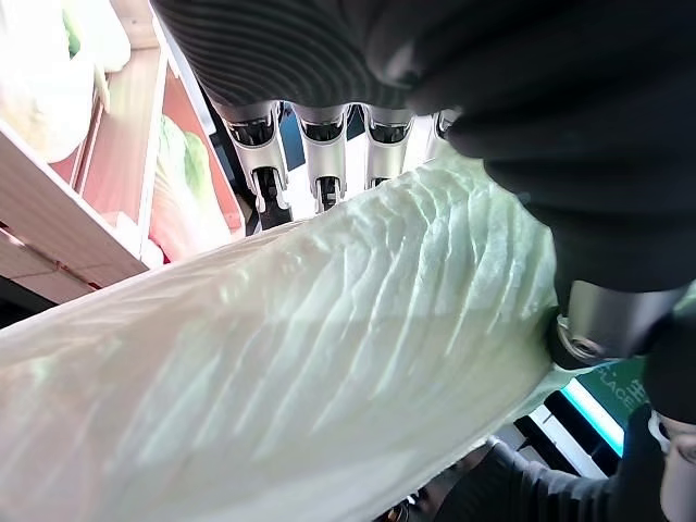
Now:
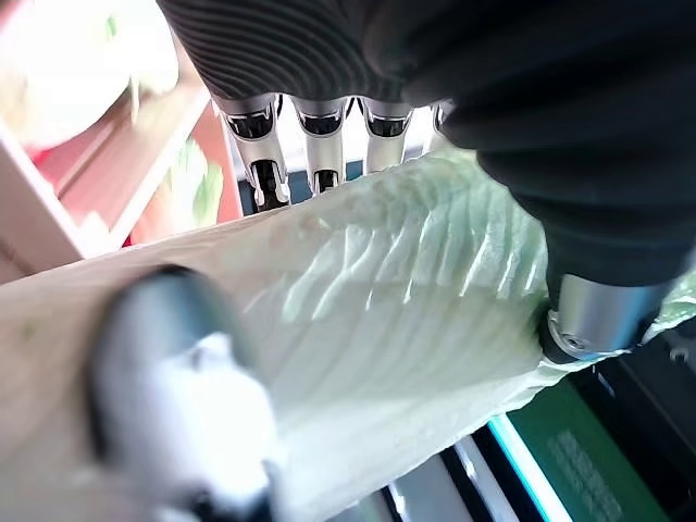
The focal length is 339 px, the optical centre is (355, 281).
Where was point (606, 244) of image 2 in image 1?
on the gripper
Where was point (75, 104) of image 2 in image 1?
[79, 114]
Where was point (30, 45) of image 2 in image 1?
[25, 66]
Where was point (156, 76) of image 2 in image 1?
[112, 54]
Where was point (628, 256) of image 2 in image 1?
on the gripper
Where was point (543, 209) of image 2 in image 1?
on the gripper
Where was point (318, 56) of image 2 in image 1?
on the gripper
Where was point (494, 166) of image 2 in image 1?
on the gripper
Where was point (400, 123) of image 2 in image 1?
on the gripper
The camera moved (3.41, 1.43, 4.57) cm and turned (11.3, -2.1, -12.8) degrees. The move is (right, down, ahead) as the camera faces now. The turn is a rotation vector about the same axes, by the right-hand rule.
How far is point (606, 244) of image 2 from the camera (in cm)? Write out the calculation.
In image 1: it moves with the camera, so can't triangulate
Depth ≈ 6.4 cm
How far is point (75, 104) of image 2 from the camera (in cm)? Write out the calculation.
In image 1: (79, 114)
Lens distortion: small
Corrected for the turn = (79, 114) rotated by (-11.3, 2.1, 12.8) degrees = (153, 145)
Parallax in x = 153 − 75 = 78 px
Pixels from centre = 153 − 355 = -202 px
Depth = (focal length × move right − pixels from centre × move ahead) / parallax = (339 × 3.41 − (-202) × 4.57) / 78 = (1155.99 − (-923.14)) / 78 = 2079.13 / 78 = 26.7 cm
